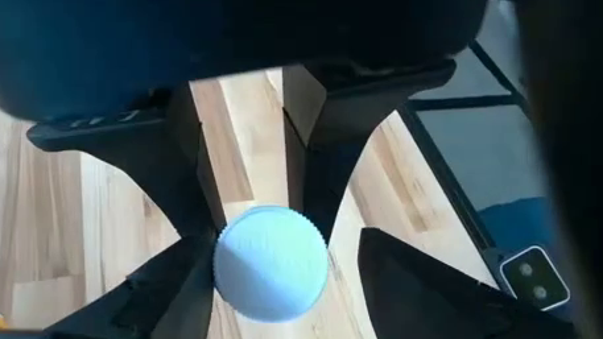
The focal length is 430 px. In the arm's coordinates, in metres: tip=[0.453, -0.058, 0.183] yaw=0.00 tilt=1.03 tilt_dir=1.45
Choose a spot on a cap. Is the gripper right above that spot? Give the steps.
Cap: at (269, 264)
Where the gripper would land: (295, 248)
Error right in the image ≈ -0.009 m
Error up in the image ≈ -0.010 m
Image right, in the arm's axes = (cos(yaw), sin(yaw)) = (cos(0.00), sin(0.00)) = (1.000, 0.000)
Image up, in the arm's axes = (-sin(yaw), cos(yaw)) = (0.000, 1.000)
Move = error right × image right + error up × image up = -0.009 × (1.000, 0.000) + (-0.010) × (0.000, 1.000) = (-0.009, -0.010) m
Target = tip + move = (0.453, -0.058) + (-0.009, -0.010) = (0.444, -0.068) m
Length of the move = √((-0.009)² + (-0.010)²) = 0.013 m
Lined up (within 0.02 m)? 0.013 < 0.02, so yes
